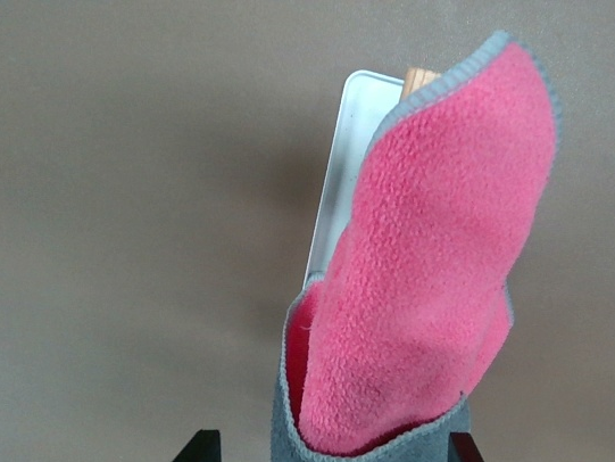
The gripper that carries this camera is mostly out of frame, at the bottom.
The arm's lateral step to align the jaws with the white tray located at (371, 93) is 1.5 centimeters right.
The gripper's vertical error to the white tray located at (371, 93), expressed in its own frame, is 15.6 centimeters up.
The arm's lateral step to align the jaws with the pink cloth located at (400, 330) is 2.3 centimeters right.
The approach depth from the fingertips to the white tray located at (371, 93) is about 9.1 centimeters.
